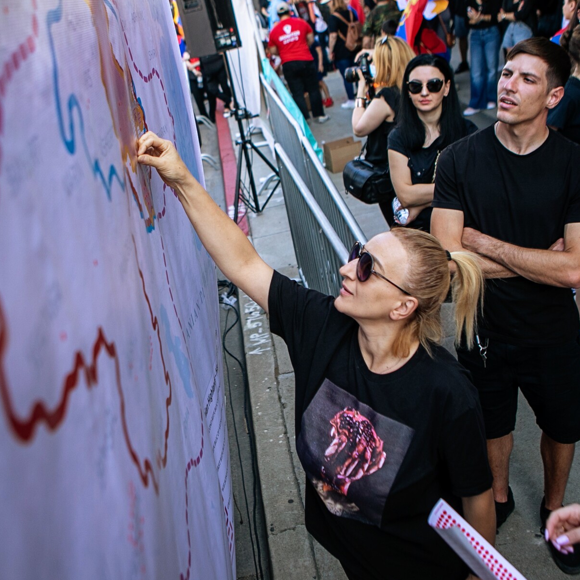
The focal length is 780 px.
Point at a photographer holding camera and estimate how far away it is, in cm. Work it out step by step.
Location: (378, 113)
Endpoints: (380, 37), (386, 221)
Size in the image = √((386 - 380)² + (221 - 37)²) = 184 px
Real size ≈ 83.6 cm
Distance = focal length · real size / size in the image = 780 · 83.6 / 184 = 354.4 cm
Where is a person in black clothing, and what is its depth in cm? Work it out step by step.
Location: (525, 265)
Endpoints: (517, 45), (563, 570)
Size in the image = √((563 - 517)² + (570 - 45)²) = 527 px
Real size ≈ 159.8 cm
Distance = focal length · real size / size in the image = 780 · 159.8 / 527 = 236.5 cm
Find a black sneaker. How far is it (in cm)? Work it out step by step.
Location: (558, 556)
Endpoints: (539, 503), (579, 573)
Size in the image = √((579 - 539)² + (573 - 503)²) = 81 px
Real size ≈ 26.3 cm
Distance = focal length · real size / size in the image = 780 · 26.3 / 81 = 253.3 cm
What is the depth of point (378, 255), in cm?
194.3
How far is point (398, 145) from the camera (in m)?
3.103
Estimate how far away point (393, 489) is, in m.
1.879
